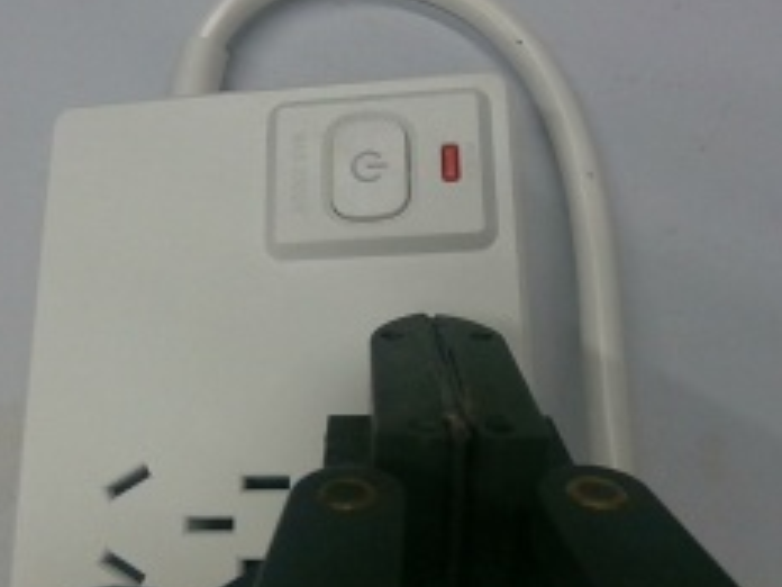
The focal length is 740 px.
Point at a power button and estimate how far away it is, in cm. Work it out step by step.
Pixel: (365, 140)
Opposite edges: (333, 170), (406, 165)
Size in pixels = sqrt((406 - 333)**2 + (170 - 165)**2) = 73 px
Actual size ~ 1.3 cm
Distance from the camera = focal length * actual size / size in pixels = 740 * 1.3 / 73 = 13.2 cm
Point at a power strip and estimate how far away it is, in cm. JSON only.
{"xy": [271, 220], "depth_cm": 12.6}
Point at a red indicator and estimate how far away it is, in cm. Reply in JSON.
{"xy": [449, 146], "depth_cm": 12.3}
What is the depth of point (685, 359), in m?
0.135
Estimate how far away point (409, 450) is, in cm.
7.4
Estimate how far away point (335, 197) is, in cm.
12.4
